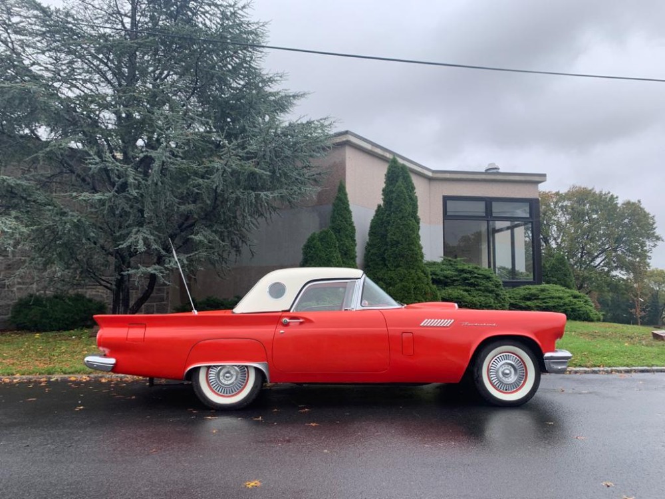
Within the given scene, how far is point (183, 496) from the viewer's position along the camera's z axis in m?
3.20

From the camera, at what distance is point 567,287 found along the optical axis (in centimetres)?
1930

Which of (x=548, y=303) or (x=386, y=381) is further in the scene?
(x=548, y=303)

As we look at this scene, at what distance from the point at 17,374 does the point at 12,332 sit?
5.93 m

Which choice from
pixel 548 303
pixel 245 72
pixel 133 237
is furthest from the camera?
pixel 548 303

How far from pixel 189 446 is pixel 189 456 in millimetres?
239

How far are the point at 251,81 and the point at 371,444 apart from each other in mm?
9501

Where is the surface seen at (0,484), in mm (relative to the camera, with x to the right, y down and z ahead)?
(-2307, 1633, 3402)

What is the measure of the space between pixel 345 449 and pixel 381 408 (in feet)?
4.75

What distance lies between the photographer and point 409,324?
534cm

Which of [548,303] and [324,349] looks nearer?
[324,349]

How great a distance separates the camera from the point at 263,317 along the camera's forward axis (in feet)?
17.6

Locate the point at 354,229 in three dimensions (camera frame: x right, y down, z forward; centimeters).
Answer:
(57, -52, 1291)

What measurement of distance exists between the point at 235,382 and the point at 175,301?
11.4 meters

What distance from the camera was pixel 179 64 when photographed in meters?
11.0

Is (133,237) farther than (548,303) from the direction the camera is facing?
No

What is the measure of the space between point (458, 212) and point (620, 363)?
9.28 metres

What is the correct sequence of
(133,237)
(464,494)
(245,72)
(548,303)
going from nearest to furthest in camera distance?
(464,494), (133,237), (245,72), (548,303)

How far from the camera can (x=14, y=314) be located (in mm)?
12562

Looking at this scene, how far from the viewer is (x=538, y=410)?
5391 millimetres

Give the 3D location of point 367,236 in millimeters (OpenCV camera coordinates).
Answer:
(1006, -374, 14109)

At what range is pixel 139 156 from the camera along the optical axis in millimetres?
10656

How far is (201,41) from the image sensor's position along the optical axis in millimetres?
10680
